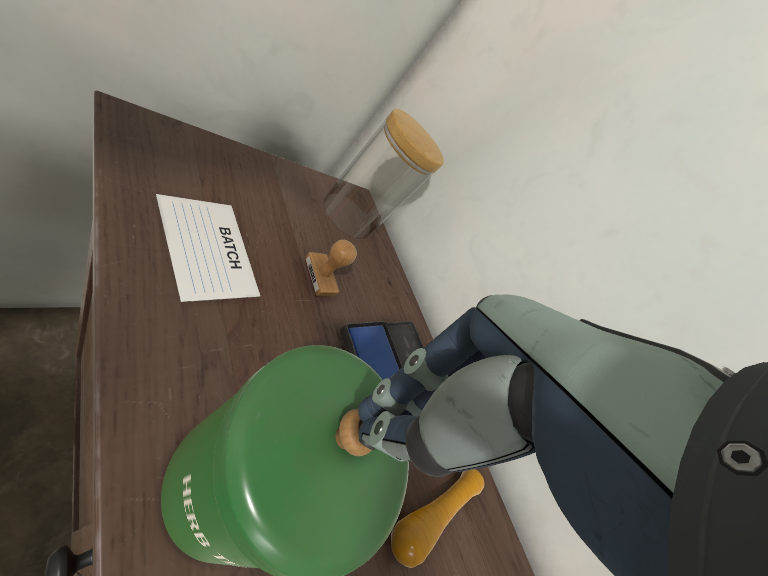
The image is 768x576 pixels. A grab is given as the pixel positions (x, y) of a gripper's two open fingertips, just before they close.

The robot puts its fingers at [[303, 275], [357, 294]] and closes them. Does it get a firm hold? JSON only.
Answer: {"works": false, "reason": "misses"}

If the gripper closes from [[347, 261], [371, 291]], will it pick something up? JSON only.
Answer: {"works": false, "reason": "finger_hits_object"}

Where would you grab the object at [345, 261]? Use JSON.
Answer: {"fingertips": [[326, 238], [345, 285]]}

